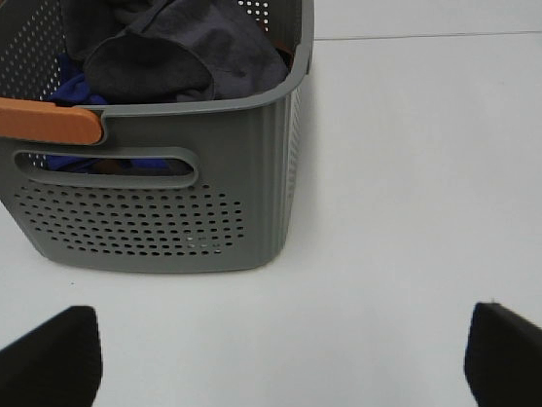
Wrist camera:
Suppose the lens faces south horizontally: is the orange handle more to the east or west of the image centre? -> East.
Going to the orange handle and then back again, does the gripper move leftward first, in the camera's view? -> Yes.
